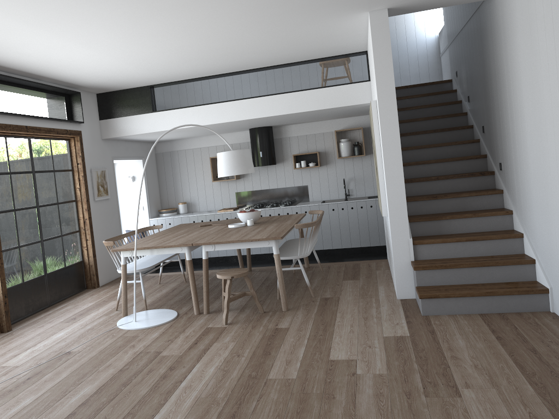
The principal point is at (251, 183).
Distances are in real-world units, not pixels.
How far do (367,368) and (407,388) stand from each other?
1.25 feet

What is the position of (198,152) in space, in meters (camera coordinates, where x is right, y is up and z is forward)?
(-0.99, 0.58, 9.03)

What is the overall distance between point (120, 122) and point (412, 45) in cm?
493

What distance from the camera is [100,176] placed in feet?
23.6

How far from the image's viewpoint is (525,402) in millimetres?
2658

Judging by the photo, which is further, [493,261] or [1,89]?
[1,89]

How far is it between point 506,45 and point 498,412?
3.33m

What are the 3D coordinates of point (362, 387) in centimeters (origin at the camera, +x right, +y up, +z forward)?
(70, -128, 303)

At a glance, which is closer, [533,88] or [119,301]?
[533,88]

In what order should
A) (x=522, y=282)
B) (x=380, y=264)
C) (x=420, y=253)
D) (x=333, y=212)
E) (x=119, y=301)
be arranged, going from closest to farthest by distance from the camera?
(x=522, y=282)
(x=420, y=253)
(x=119, y=301)
(x=380, y=264)
(x=333, y=212)

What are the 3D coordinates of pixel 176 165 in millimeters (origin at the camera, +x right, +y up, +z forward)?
(-1424, 353, 9141)

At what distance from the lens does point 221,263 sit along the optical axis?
27.6ft

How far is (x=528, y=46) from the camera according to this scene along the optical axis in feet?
12.9

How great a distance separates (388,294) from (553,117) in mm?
2307

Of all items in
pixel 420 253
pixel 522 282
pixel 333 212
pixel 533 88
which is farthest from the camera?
pixel 333 212

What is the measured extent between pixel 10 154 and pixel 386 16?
4429 mm

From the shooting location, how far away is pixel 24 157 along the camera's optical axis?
19.3ft

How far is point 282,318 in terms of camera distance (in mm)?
4572

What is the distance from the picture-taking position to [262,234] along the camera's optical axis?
5065 millimetres

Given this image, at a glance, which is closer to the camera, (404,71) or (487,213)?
(487,213)

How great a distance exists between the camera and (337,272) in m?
6.20

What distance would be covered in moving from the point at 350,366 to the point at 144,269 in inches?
112

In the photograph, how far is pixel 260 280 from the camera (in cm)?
625
